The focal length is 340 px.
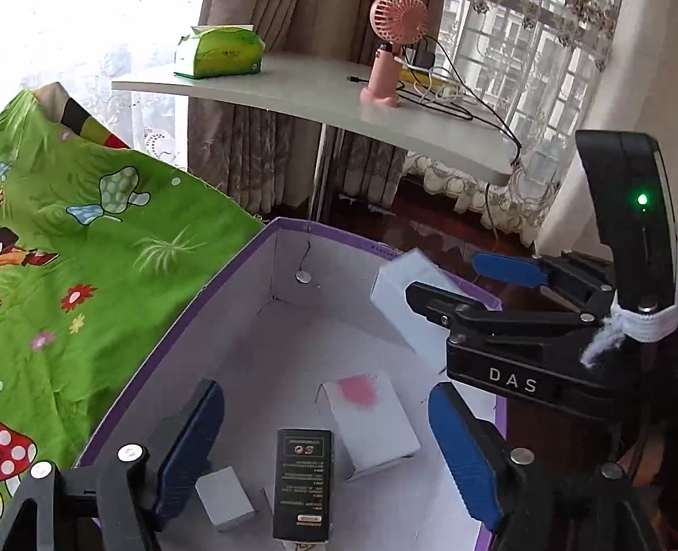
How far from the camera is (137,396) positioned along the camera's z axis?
0.19 meters

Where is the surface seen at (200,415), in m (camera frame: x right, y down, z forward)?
(-0.041, 0.041, 0.088)

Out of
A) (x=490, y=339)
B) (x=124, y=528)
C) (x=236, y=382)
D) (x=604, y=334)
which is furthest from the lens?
(x=236, y=382)

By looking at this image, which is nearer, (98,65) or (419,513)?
(419,513)

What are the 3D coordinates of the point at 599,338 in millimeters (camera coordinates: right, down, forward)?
(93, 21, 94)

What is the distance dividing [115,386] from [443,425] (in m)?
0.20

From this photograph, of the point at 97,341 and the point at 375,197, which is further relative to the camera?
the point at 375,197

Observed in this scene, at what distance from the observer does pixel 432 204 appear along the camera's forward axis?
1.69 metres

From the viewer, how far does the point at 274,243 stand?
1.134 feet

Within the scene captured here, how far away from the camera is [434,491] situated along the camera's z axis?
0.853 ft

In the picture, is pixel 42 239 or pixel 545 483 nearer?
pixel 545 483

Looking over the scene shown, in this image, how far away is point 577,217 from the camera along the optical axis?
1.23 m

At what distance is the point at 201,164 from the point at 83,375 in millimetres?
873

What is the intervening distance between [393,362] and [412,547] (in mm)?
202

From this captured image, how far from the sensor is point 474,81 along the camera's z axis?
51.98 inches

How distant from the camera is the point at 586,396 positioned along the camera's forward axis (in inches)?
3.69

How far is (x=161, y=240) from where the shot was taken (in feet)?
0.98

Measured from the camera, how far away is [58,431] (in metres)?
0.15

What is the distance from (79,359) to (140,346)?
5.0 cm

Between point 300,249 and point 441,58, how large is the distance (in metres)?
1.44

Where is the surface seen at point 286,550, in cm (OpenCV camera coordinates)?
(-3.9, 21.7, 20.3)

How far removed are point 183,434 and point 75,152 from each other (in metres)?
0.37

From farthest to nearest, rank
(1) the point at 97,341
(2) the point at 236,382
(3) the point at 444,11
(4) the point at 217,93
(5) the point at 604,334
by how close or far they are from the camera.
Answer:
(3) the point at 444,11 → (4) the point at 217,93 → (2) the point at 236,382 → (1) the point at 97,341 → (5) the point at 604,334
